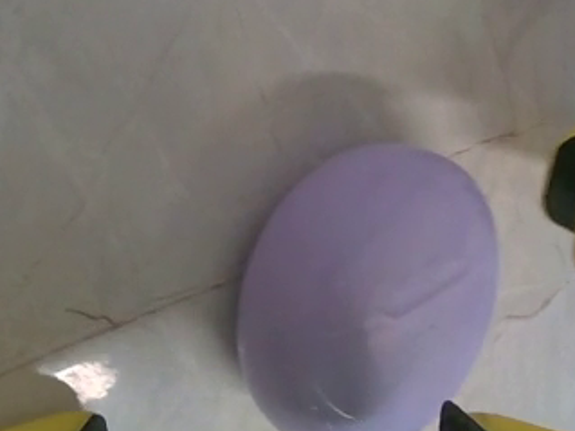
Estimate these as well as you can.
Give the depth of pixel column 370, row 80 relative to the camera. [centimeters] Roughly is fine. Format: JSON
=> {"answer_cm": 12}
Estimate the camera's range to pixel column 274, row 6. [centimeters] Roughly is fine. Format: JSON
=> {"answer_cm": 10}
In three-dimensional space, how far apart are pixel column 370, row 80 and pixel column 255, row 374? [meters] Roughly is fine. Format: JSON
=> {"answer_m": 0.05}
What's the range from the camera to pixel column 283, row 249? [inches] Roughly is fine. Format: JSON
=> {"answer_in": 4}
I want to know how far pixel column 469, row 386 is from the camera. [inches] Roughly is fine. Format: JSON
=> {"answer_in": 6}
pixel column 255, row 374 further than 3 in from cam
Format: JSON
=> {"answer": true}
